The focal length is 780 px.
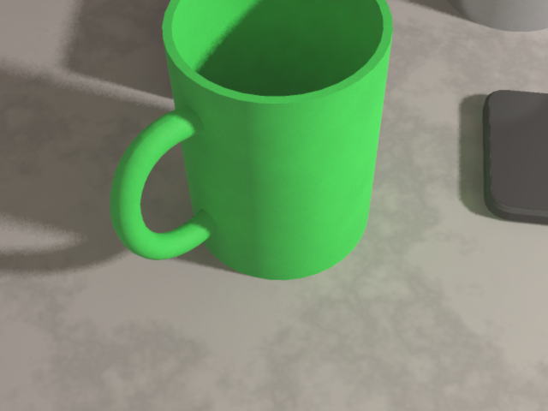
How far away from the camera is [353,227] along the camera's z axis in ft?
0.988

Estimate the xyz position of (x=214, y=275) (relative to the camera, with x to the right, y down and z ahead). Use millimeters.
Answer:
(-24, 28, 310)

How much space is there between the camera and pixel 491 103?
1.157 feet

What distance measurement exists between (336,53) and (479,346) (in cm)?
12.3

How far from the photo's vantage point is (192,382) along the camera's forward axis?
282mm

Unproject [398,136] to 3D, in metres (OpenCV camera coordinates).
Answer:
(0.057, -0.031, 0.352)

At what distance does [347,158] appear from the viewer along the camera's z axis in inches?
10.27

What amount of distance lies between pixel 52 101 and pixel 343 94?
187 mm

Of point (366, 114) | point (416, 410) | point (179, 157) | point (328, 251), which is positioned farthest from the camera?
point (179, 157)

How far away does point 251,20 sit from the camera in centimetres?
29.2

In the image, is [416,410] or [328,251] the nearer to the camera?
[416,410]

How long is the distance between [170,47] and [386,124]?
0.464 ft

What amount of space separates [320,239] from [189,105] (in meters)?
0.076

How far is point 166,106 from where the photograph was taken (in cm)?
36.7

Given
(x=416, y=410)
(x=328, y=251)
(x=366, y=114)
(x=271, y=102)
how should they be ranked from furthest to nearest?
1. (x=328, y=251)
2. (x=416, y=410)
3. (x=366, y=114)
4. (x=271, y=102)

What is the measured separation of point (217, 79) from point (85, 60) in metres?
0.112

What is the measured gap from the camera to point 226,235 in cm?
29.4

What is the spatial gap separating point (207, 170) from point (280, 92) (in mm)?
71

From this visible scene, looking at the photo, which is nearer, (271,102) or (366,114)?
(271,102)

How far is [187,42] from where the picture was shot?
10.79 inches

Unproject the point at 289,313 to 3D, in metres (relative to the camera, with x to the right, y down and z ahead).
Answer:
(0.006, 0.042, 0.299)

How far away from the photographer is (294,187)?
0.857 feet

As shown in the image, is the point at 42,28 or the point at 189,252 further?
the point at 42,28
